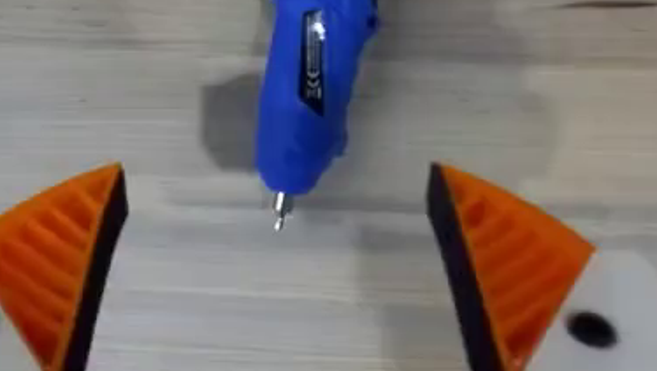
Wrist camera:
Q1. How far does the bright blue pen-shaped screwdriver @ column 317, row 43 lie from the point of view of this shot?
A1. Maybe 30.9 cm.

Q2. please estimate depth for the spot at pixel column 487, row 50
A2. Maybe 35.6 cm.

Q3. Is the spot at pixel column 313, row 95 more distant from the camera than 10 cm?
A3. Yes

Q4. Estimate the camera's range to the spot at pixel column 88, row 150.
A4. Maybe 36.3 cm.

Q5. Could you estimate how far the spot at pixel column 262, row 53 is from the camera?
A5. I'd estimate 35.1 cm.

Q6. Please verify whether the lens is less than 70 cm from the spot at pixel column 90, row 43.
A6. Yes

